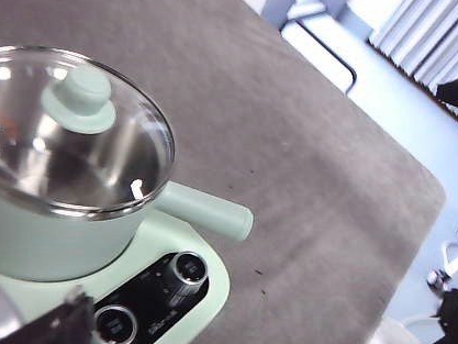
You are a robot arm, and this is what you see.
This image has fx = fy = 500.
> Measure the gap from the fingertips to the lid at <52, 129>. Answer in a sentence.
The gap between the jaw tips and the lid at <52, 129> is about 10.8 inches.
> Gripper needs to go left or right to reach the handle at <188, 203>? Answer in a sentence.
The side of the gripper that the handle at <188, 203> is on is the left.
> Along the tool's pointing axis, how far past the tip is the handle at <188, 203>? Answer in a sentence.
The along-axis distance from the fingertips to the handle at <188, 203> works out to 10.9 inches.
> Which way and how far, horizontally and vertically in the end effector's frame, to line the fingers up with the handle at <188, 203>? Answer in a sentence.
Move the gripper 2.7 inches to the left and 3.4 inches down.
